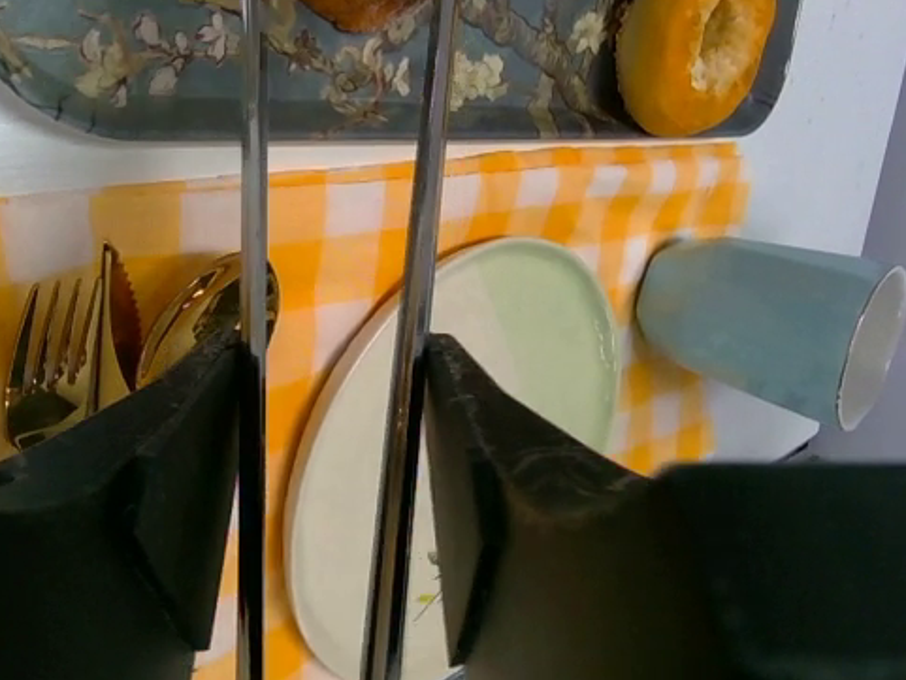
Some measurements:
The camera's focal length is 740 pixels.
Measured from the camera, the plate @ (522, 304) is 33.3 cm away.
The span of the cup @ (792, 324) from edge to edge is 7.4 cm.
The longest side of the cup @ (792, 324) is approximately 13.0 cm.
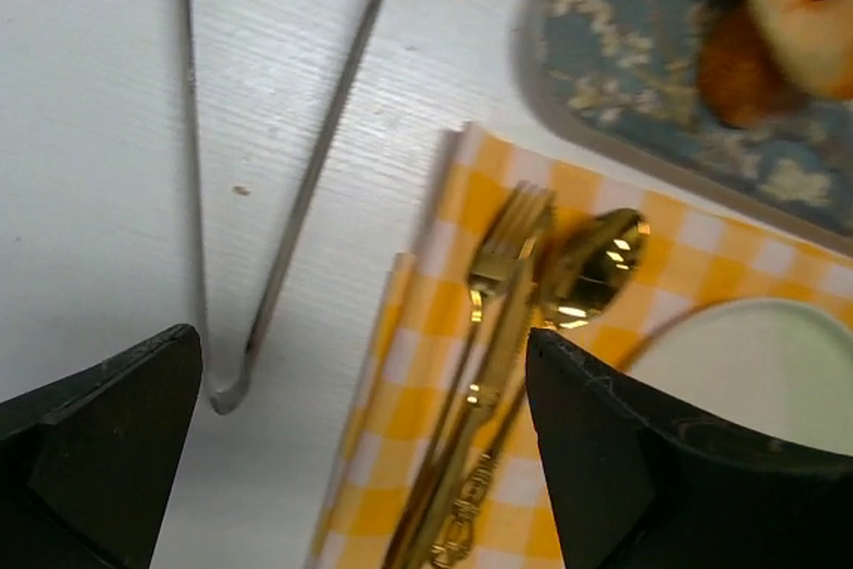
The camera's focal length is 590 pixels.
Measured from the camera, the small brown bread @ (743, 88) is 28.7 cm away.
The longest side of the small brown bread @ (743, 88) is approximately 5.3 cm.
